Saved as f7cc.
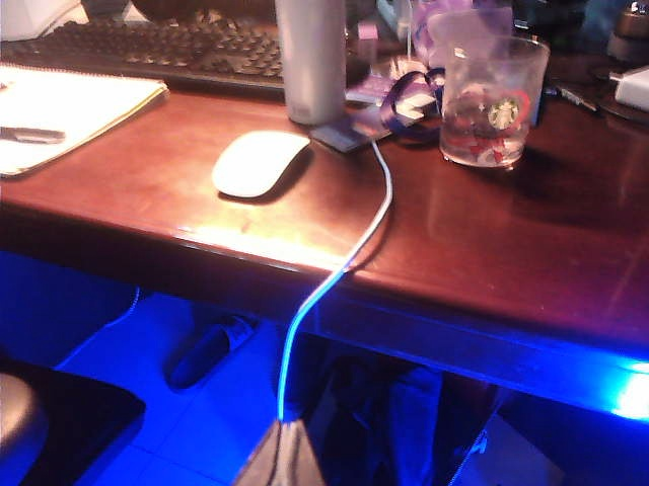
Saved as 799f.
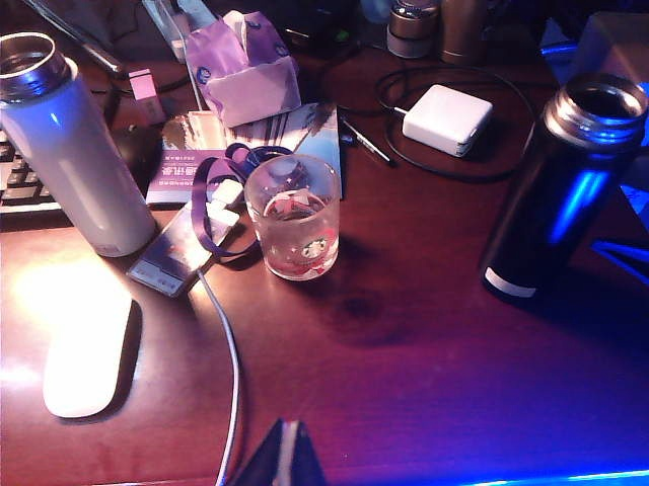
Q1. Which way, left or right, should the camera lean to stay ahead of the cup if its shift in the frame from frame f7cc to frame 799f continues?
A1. Left

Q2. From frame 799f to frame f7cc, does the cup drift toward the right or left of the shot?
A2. Right

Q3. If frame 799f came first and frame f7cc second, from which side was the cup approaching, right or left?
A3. Left

